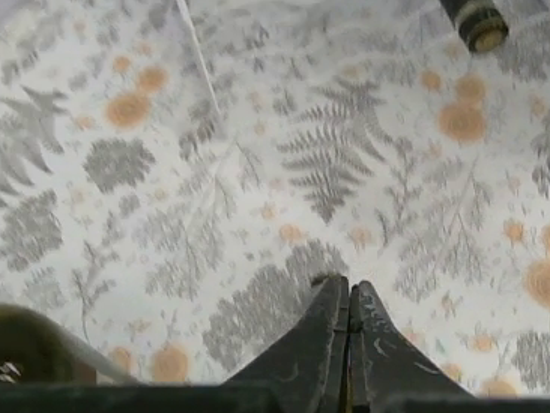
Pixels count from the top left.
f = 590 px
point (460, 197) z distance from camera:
19.7 inches
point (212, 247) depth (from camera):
19.7 inches
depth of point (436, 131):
21.1 inches
